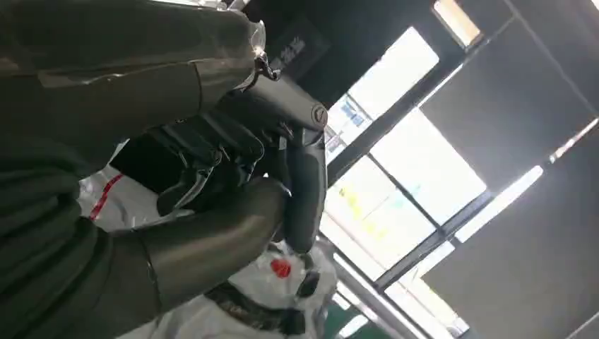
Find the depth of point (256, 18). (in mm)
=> approx. 330mm
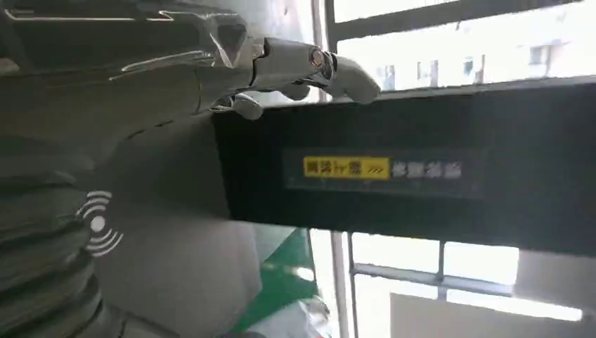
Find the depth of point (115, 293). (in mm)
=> approx. 267mm
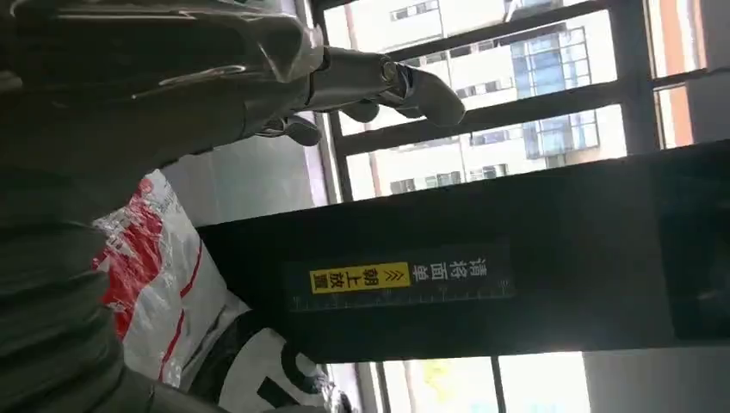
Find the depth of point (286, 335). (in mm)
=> approx. 354mm
